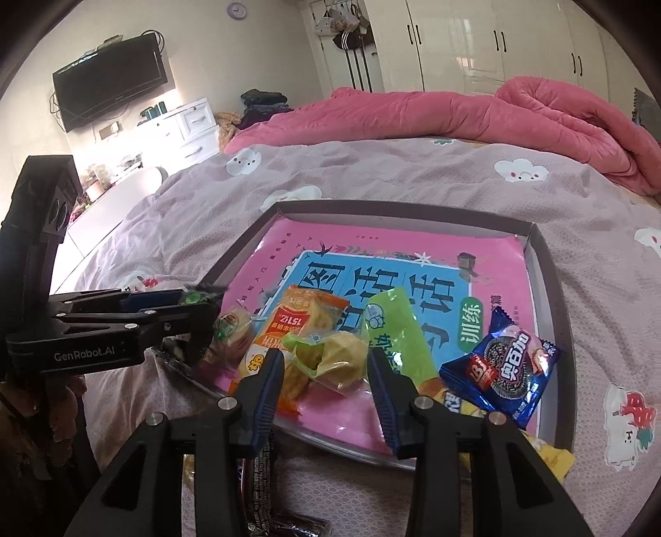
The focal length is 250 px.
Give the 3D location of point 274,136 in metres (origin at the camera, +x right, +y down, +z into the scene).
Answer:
(-0.146, -0.420, 0.598)

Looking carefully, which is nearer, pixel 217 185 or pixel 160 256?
pixel 160 256

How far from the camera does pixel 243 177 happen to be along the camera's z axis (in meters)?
0.47

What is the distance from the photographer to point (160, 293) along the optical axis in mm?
172

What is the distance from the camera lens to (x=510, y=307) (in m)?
0.17

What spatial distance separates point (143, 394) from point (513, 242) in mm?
383

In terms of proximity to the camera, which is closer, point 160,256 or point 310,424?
point 310,424

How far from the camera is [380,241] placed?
0.832 ft

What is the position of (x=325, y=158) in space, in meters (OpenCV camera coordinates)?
(-0.003, -0.236, 0.417)

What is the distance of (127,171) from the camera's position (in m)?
0.97

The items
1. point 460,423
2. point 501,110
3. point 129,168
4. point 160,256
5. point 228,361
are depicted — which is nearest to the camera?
point 460,423

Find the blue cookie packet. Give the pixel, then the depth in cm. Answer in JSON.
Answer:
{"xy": [504, 368], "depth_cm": 11.4}

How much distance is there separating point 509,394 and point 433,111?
655 millimetres

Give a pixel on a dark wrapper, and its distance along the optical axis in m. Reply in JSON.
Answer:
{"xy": [265, 483], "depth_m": 0.110}

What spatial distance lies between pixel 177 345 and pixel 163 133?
4.990 feet

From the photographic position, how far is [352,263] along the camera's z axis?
0.24 m

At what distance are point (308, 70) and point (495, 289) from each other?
3453 mm

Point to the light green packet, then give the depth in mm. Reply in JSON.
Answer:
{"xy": [331, 359], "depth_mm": 142}

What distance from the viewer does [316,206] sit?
289mm

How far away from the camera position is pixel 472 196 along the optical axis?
10.26 inches

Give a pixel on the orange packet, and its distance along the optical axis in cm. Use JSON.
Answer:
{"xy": [288, 327], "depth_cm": 17.2}
